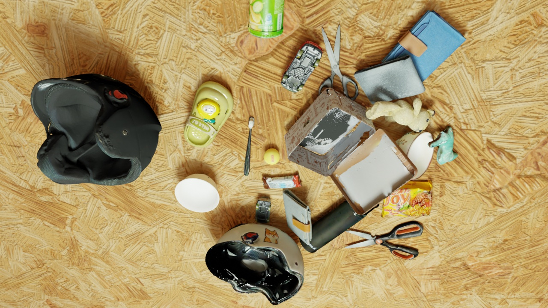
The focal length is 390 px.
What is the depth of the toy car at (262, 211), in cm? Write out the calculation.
Edges: (263, 196), (262, 223)
Actual size ~ 7.6 cm
Size in the image = sqrt((263 - 262)**2 + (223 - 196)**2) = 27 px
Distance from the camera = focal length * actual size / size in the image = 390 * 7.6 / 27 = 109.8 cm
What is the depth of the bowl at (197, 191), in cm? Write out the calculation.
Edges: (174, 193), (218, 193)
Actual size ~ 11.8 cm
Size in the image = 218 - 174 = 44 px
Distance from the camera = focal length * actual size / size in the image = 390 * 11.8 / 44 = 104.6 cm
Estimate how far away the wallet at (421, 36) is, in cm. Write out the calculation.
Edges: (433, 11), (384, 62)
Actual size ~ 14.2 cm
Size in the image = sqrt((433 - 384)**2 + (62 - 11)**2) = 71 px
Distance from the camera = focal length * actual size / size in the image = 390 * 14.2 / 71 = 78.0 cm
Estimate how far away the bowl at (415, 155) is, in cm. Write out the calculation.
Edges: (404, 134), (421, 175)
Actual size ~ 10.2 cm
Size in the image = sqrt((421 - 404)**2 + (175 - 134)**2) = 44 px
Distance from the camera = focal length * actual size / size in the image = 390 * 10.2 / 44 = 90.4 cm
